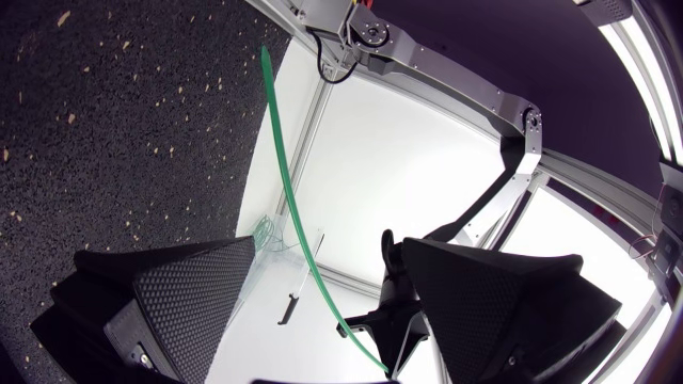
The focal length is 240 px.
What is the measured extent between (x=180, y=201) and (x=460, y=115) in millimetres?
723

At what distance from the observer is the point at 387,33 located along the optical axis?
263 millimetres

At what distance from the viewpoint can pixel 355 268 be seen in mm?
901

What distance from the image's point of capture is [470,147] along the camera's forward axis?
69.3 centimetres

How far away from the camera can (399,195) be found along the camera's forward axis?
78.2 centimetres

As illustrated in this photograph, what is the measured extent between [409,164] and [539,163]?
466 mm

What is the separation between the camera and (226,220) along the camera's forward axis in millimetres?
388

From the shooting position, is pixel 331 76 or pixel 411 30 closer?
pixel 331 76

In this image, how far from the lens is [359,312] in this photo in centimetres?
80.2

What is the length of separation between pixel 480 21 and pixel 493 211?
2147 mm

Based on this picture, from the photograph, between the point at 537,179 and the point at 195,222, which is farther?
the point at 537,179

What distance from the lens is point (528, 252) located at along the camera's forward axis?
0.567 meters

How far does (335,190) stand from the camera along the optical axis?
0.813 m

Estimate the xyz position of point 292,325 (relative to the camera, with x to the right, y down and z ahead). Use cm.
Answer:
(-12.0, 45.7, 65.4)

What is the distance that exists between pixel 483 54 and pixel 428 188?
2367 millimetres

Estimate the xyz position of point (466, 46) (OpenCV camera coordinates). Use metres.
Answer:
(1.507, -1.487, 2.091)

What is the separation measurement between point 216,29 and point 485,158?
810 millimetres

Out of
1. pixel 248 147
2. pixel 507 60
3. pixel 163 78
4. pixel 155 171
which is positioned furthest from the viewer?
pixel 507 60

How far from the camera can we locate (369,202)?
80.6cm

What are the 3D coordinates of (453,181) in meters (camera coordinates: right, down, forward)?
(0.404, 0.006, 0.737)

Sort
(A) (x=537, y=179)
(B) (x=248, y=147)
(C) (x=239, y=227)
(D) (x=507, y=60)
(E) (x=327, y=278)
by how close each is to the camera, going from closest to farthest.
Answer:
(B) (x=248, y=147)
(C) (x=239, y=227)
(A) (x=537, y=179)
(E) (x=327, y=278)
(D) (x=507, y=60)

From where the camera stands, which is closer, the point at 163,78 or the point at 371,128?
the point at 163,78

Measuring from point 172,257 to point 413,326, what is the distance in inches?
10.43
